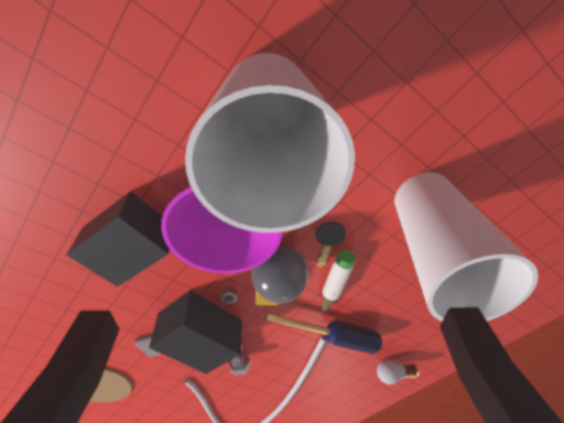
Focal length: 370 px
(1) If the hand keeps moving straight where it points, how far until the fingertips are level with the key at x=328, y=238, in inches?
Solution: about 6.9 in
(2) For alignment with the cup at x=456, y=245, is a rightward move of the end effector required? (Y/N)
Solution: Y
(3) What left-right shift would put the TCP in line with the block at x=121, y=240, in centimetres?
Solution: left 12.3 cm
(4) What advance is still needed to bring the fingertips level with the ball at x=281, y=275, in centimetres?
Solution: about 13.2 cm
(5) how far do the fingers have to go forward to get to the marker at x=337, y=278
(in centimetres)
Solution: about 16.0 cm
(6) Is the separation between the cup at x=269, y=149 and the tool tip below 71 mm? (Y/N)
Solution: N
